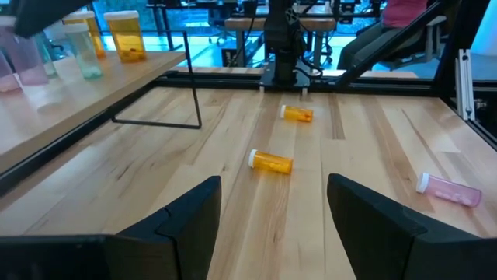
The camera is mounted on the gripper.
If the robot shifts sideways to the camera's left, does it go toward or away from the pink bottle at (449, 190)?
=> away from
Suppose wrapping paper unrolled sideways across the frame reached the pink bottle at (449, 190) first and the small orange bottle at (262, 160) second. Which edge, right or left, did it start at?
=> right
